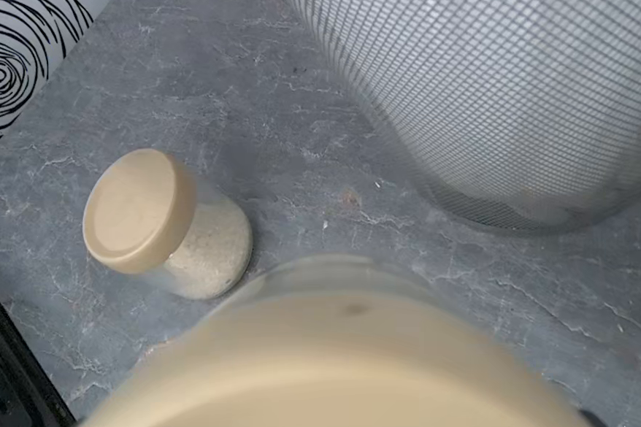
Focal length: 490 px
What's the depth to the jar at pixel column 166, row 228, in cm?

The depth is 32 centimetres.

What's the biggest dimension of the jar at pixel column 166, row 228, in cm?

13 centimetres or so.

